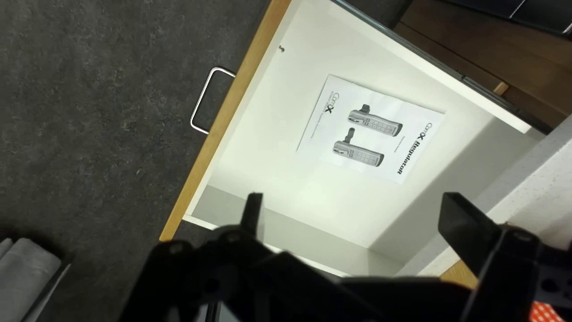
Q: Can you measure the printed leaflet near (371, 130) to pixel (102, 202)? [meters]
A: distance from the printed leaflet near (371, 130) to pixel (102, 202) is roughly 1.456 m
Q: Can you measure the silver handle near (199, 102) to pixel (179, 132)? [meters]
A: distance from the silver handle near (199, 102) to pixel (179, 132) is roughly 0.189 m
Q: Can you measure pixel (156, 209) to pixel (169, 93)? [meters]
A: distance from pixel (156, 209) to pixel (169, 93) is roughly 0.601 m
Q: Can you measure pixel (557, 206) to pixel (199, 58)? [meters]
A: distance from pixel (557, 206) to pixel (199, 58) is roughly 1.122 m
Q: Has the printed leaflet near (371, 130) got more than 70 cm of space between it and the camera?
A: Nope.
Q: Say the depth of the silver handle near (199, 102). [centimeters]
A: Measured from the camera, the silver handle near (199, 102) is 125.1 cm away.
